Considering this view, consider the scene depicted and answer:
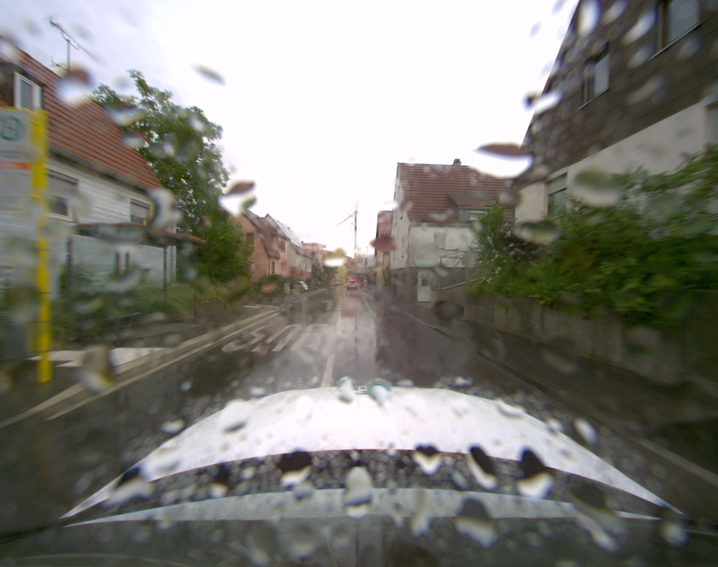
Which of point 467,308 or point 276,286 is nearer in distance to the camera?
point 467,308

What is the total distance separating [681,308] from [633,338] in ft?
2.37

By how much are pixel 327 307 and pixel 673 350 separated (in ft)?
230

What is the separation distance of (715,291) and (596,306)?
4.84ft

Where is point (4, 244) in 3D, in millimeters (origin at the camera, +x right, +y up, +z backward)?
(-7984, 882, -6275)

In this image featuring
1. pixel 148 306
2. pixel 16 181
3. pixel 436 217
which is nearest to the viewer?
pixel 16 181

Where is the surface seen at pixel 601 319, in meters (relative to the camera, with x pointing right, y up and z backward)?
(3.96, -0.57, -4.45)

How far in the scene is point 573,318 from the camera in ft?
16.5

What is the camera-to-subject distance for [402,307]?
14576 mm

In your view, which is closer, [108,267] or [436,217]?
[108,267]

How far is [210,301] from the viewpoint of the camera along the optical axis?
1226 cm

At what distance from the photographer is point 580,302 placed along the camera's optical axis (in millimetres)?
4684

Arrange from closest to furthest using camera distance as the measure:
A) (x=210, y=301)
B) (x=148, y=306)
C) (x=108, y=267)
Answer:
(x=108, y=267) < (x=148, y=306) < (x=210, y=301)

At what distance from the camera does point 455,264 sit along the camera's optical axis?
54.5 feet

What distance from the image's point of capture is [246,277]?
17.4 meters

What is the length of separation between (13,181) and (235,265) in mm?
12426

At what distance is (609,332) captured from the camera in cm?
433

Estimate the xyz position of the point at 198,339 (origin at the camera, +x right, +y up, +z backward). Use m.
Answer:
(-3.79, -1.31, -6.55)

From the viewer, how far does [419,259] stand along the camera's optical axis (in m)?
17.8

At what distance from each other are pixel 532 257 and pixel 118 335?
1090 centimetres

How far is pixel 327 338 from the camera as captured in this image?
7.37 m

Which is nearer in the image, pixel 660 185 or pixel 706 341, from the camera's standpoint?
pixel 706 341

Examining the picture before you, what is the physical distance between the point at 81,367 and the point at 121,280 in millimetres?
2237
